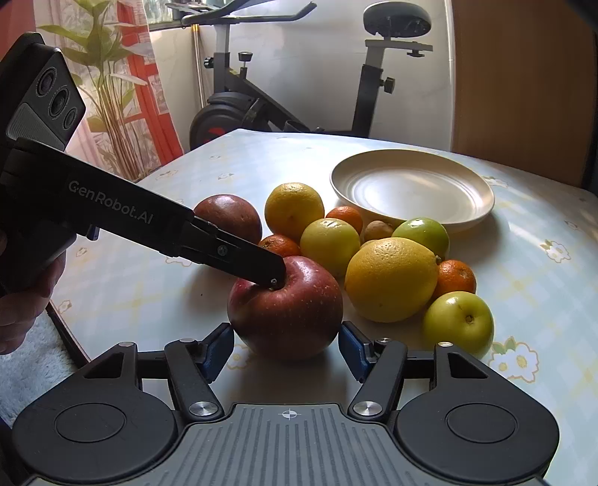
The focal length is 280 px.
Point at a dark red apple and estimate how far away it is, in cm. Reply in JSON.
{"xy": [291, 323], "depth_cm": 11.9}
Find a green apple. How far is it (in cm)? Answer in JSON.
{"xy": [458, 317], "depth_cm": 13.5}
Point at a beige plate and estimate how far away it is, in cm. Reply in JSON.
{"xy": [395, 186], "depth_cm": 32.0}
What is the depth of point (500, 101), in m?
0.327
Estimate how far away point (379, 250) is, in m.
0.169
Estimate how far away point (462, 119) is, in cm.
39.6
